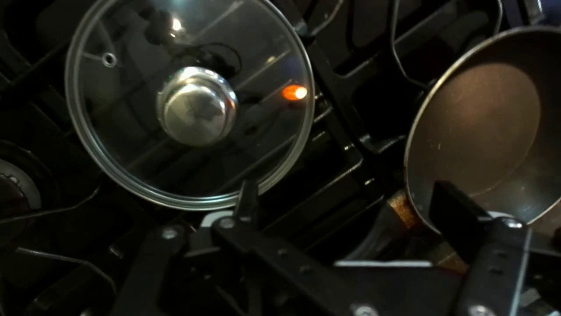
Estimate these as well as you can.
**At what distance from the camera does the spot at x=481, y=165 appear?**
~13.8 in

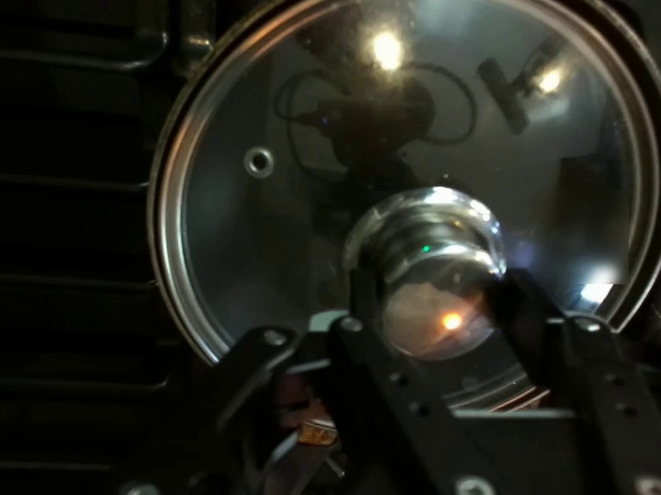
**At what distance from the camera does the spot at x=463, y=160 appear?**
~7.6 in

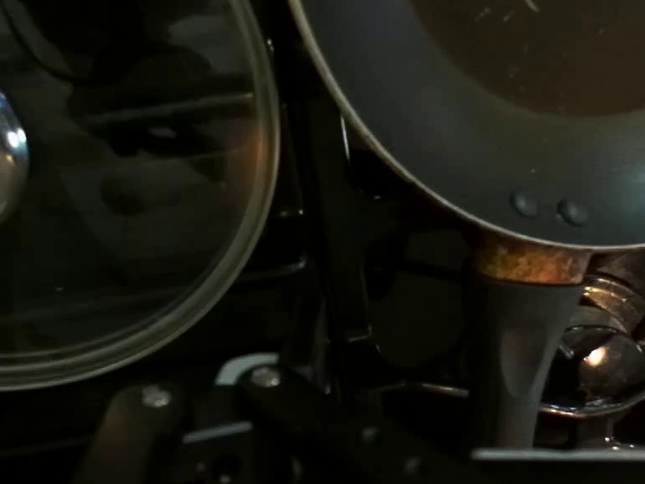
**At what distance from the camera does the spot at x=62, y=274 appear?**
~8.8 in

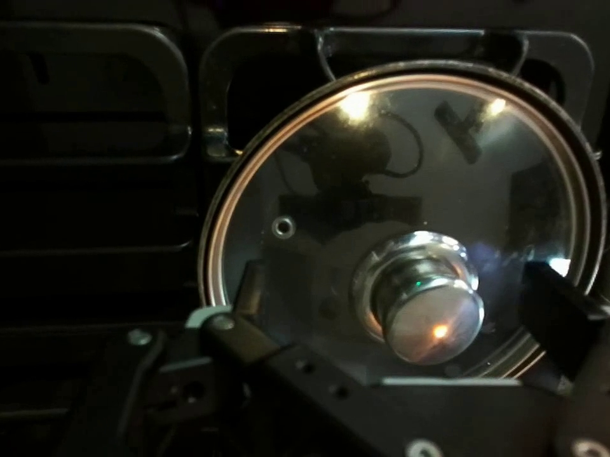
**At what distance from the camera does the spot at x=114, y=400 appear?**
~3.4 in

